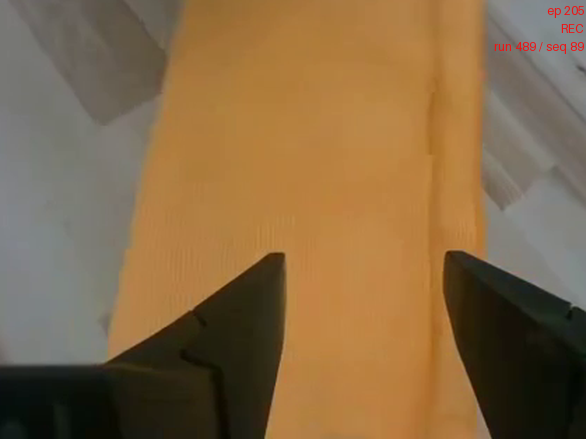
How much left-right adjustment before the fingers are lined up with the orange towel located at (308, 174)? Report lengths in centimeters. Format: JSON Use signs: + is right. {"right_cm": -1.6}
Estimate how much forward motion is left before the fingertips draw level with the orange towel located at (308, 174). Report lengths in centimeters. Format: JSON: {"result_cm": 10.7}
